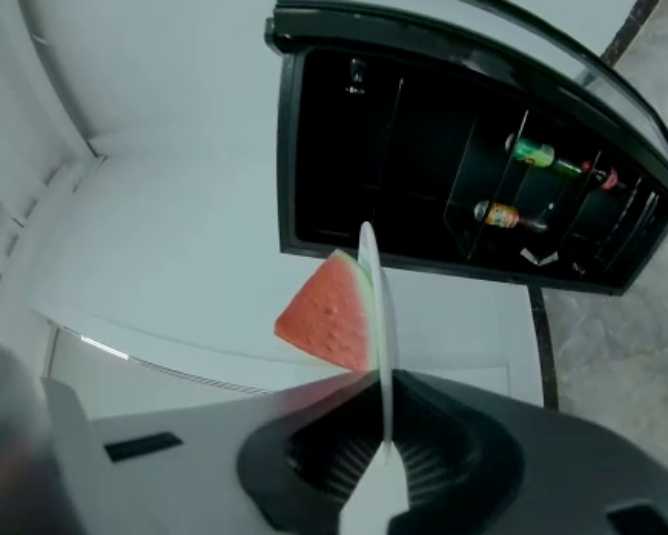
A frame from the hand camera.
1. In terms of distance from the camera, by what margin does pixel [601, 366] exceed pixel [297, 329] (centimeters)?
29.3 cm
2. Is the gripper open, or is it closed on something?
Closed on a thin white item
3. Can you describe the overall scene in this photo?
A gripper is holding a thin white item, seen edge-on, with a red watermelon wedge beside it. Behind it are white surfaces and a black compartment with dividers holding a few bottles. A grey floor shows at the right edge.
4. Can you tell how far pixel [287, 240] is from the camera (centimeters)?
44.9 cm
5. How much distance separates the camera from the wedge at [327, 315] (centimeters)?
13.8 cm
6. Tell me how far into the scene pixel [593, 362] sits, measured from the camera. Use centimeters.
47.4 cm
